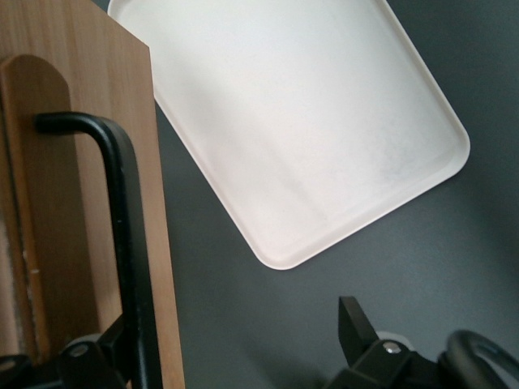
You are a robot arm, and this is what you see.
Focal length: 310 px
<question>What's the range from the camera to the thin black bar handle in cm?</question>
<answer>11.1 cm, roughly.</answer>
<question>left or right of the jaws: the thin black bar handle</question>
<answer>That's left.</answer>
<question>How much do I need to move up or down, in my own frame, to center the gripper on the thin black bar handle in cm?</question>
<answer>Go 7.7 cm up.</answer>
